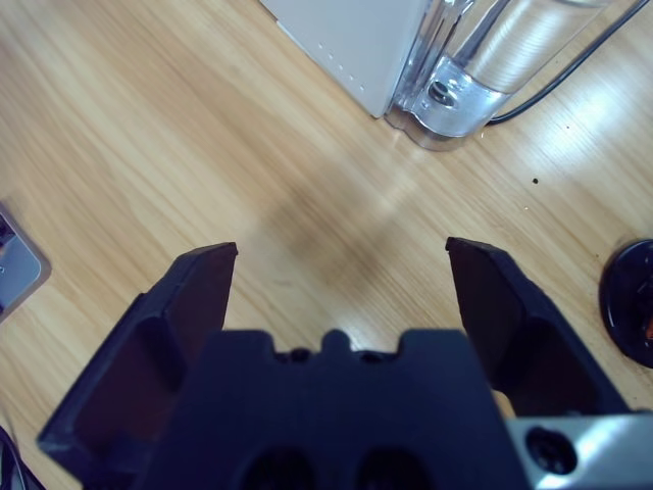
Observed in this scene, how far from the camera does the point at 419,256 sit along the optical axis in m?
0.247

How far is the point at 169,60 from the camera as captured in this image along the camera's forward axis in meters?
0.253

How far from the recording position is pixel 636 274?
249 millimetres

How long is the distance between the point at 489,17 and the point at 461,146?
120 mm

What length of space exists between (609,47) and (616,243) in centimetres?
19.9

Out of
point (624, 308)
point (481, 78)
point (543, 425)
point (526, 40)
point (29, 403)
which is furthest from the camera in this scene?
point (624, 308)

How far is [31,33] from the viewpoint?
248 millimetres

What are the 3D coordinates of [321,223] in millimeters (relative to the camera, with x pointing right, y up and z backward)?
(-11, 30, -245)

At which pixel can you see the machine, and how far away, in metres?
(352, 42), 0.207 metres

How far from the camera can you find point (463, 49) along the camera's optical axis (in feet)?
0.557

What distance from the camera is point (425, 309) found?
24.2 centimetres

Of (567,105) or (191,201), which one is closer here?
(191,201)

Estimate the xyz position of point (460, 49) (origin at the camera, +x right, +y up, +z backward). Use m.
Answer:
(0.071, 0.119, -0.171)

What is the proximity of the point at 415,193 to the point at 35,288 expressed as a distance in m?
0.306

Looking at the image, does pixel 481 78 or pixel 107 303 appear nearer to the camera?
pixel 481 78

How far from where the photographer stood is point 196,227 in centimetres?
23.8

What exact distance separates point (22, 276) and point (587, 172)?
1.541 ft

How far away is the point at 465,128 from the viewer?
9.04 inches
